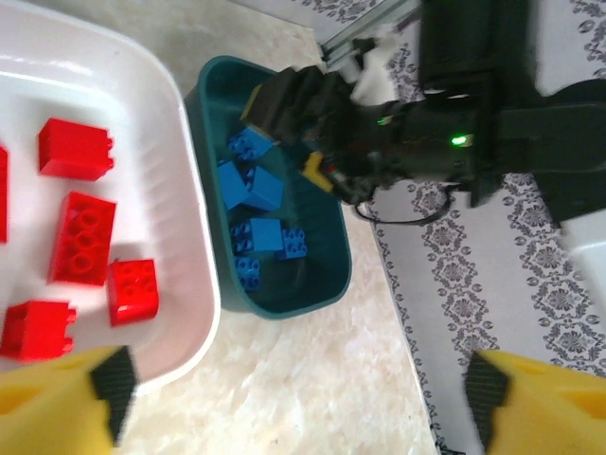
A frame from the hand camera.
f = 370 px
To drop the red bricks out of the shot soonest, which way should the camera pan, left or right?
=> right
Measuring sideways from the red bricks, which edge of the frame, left or right, could a ruler reach in the shortest distance?
=> left
